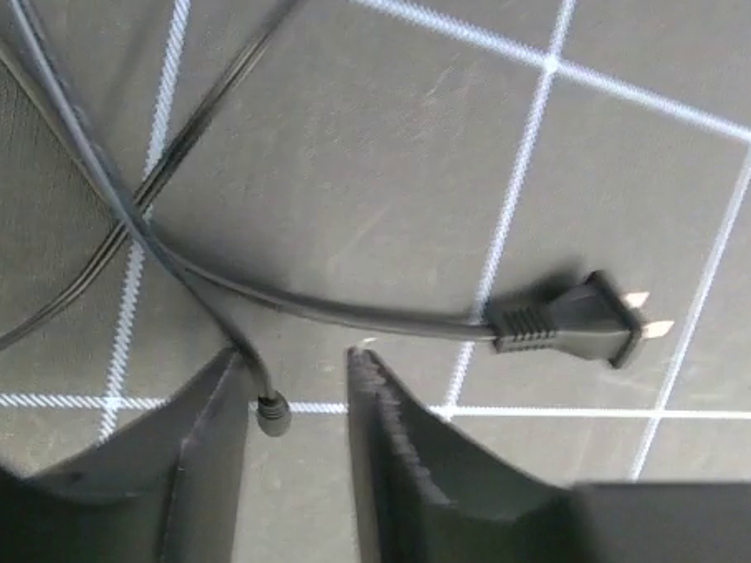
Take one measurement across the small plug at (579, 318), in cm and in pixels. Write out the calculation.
Real size ≈ 2.4 cm
Edge pixels: (574, 355), (584, 282)
Apparent size = √((584 - 574)² + (355 - 282)²) = 74 px
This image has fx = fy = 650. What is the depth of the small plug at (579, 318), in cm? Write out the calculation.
Depth = focal length · real size / apparent size = 650 · 2.4 / 74 = 21.1 cm
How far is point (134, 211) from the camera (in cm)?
14.7
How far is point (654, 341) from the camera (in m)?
0.240
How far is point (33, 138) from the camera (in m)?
0.134
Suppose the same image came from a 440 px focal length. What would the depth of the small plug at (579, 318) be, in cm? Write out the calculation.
Depth = focal length · real size / apparent size = 440 · 2.4 / 74 = 14.3 cm
